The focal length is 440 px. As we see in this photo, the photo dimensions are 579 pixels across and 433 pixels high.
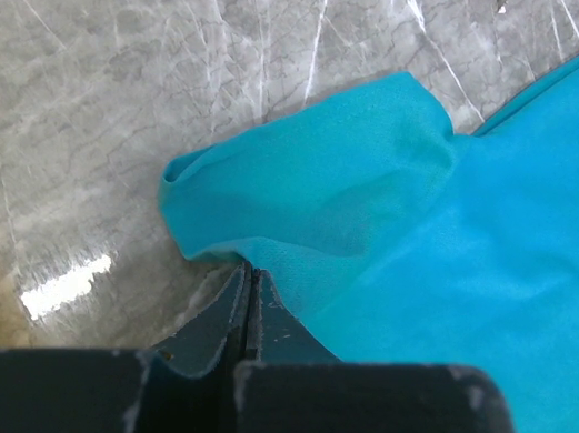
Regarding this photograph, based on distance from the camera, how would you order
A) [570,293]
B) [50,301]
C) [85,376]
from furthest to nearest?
1. [570,293]
2. [50,301]
3. [85,376]

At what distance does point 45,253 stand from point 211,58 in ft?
0.38

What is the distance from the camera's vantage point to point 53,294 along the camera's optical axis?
0.18 meters

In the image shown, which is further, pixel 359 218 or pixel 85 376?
pixel 359 218

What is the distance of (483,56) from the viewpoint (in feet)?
0.85

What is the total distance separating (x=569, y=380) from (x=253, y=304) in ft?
0.80

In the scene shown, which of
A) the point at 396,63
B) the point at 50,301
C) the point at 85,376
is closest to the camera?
the point at 85,376

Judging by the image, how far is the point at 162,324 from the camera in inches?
7.59

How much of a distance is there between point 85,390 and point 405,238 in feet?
0.69

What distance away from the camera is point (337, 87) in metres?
0.23

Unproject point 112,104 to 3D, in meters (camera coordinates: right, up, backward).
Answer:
(-0.079, 0.050, -0.191)

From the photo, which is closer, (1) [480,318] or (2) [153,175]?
(2) [153,175]

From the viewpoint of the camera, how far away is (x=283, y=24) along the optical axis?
0.22 metres

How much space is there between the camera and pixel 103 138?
189mm

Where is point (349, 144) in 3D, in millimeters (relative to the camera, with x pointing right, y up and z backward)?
(29, 35, -217)

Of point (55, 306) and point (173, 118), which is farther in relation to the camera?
point (173, 118)

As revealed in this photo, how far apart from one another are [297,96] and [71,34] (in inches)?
4.17

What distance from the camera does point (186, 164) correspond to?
19.6 centimetres

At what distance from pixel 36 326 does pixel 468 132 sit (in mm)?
241

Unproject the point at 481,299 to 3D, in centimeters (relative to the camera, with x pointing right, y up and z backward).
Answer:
(10.6, -4.6, -24.3)

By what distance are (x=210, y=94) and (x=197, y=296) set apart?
95 mm

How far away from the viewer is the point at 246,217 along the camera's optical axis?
0.20m

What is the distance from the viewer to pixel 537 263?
25.5 centimetres
